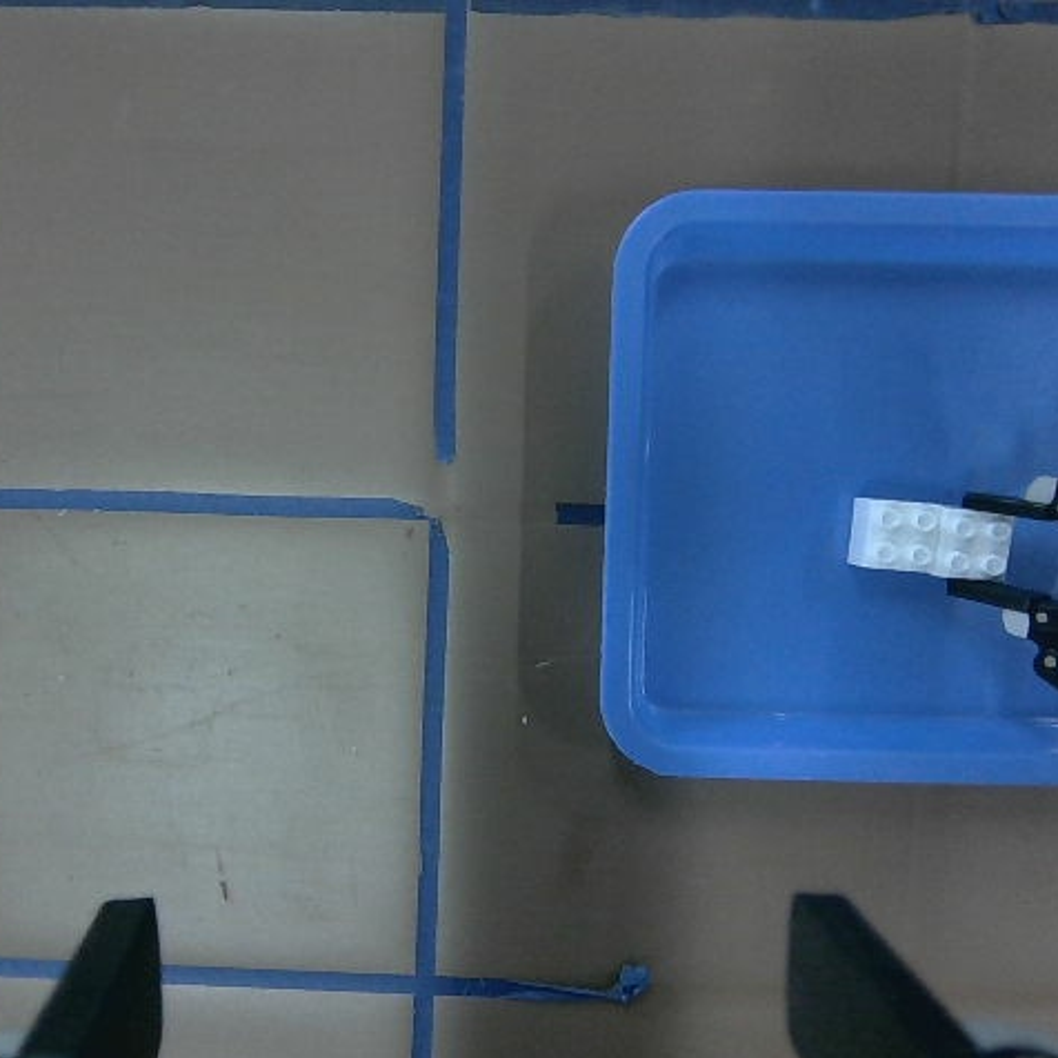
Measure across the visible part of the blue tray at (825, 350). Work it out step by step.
Actual span: about 26.3 cm
Edge pixels: (852, 779), (858, 194)
Apparent span = sqrt((858 - 852)^2 + (779 - 194)^2) = 585 px
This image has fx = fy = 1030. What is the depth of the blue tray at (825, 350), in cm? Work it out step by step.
Distance = focal length * actual span / apparent span = 1030 * 26.3 / 585 = 46.3 cm
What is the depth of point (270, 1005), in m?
0.524
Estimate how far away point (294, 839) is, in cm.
51.8
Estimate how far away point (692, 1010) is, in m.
0.516
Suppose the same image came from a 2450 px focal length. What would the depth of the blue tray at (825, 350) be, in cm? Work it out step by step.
Distance = focal length * actual span / apparent span = 2450 * 26.3 / 585 = 110.1 cm
